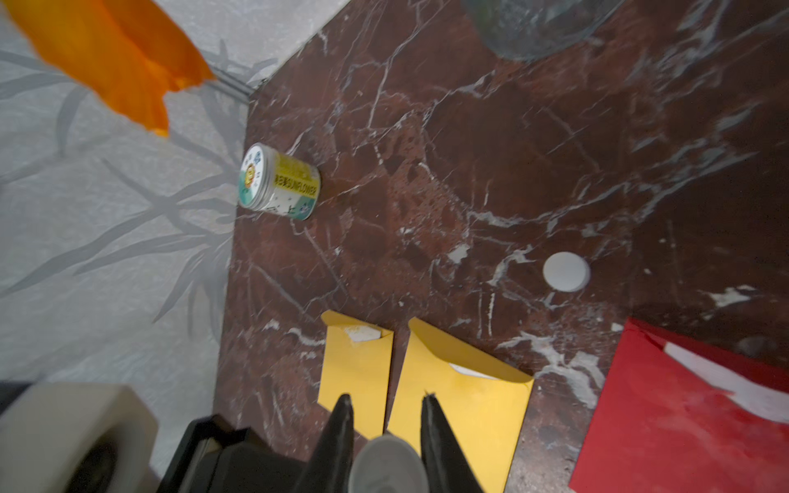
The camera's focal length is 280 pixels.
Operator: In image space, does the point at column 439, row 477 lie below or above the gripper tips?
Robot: Below.
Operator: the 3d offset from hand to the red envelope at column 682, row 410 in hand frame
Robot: Right by 6.3 in; down by 2.0 in; forward by 1.4 in.
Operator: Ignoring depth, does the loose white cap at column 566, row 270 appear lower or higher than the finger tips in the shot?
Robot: Higher.
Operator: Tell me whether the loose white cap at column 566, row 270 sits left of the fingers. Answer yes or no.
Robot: No.
